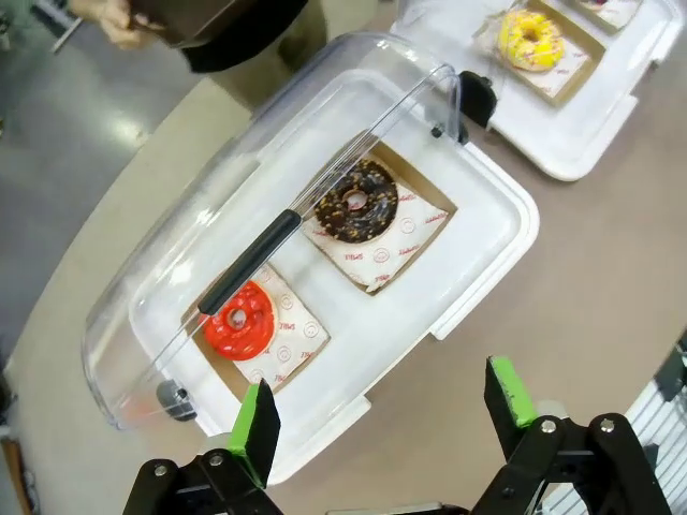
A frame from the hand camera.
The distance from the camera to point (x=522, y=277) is forty-two centimetres.
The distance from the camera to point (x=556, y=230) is forty-three centimetres.
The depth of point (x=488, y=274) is forty-two centimetres.
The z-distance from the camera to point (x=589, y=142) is forty-three centimetres.
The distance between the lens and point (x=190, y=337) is forty centimetres.
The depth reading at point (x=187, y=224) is forty-five centimetres.
